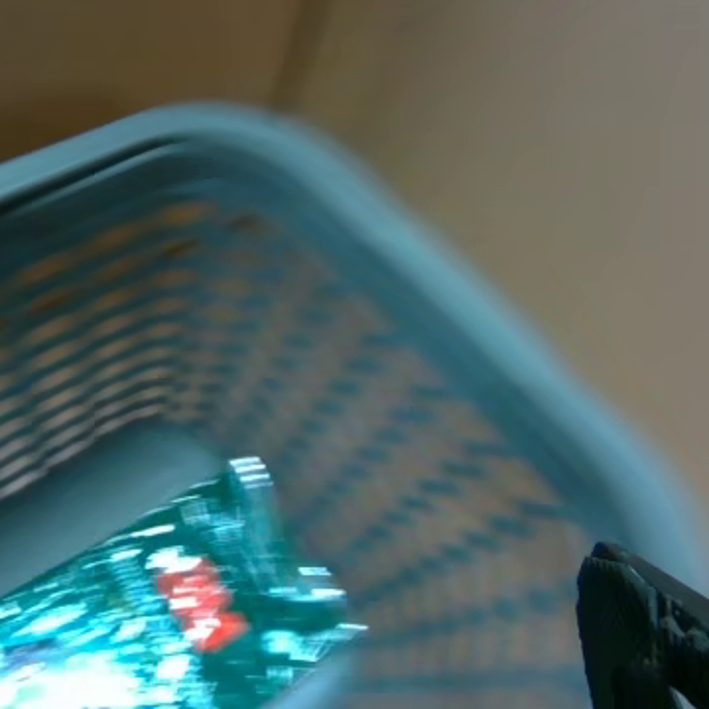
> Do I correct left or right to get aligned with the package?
left
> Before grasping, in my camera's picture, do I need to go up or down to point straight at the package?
down
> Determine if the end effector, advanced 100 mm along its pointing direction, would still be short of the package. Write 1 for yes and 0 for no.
1
